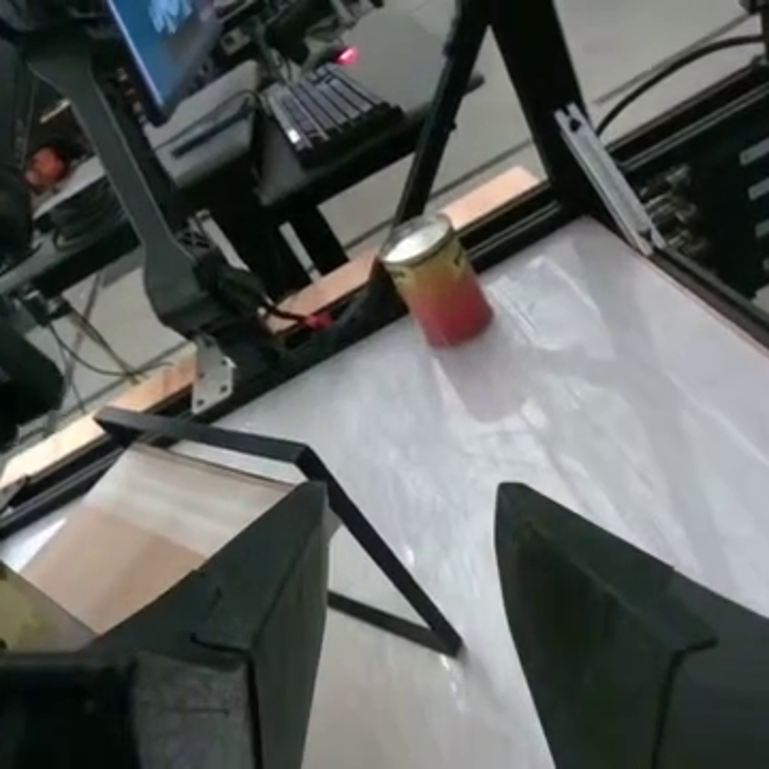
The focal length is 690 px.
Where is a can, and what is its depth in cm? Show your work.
Pixel: (421, 255)
Endpoints: (405, 222), (469, 336)
Span in the image = √((469 − 405)² + (336 − 222)²) = 131 px
Real span ≈ 11.4 cm
Depth = focal length × real span ÷ span in the image = 690 × 11.4 ÷ 131 = 60.0 cm
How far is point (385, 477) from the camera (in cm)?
53.9
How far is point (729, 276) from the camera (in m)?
0.717
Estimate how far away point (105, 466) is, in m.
0.755
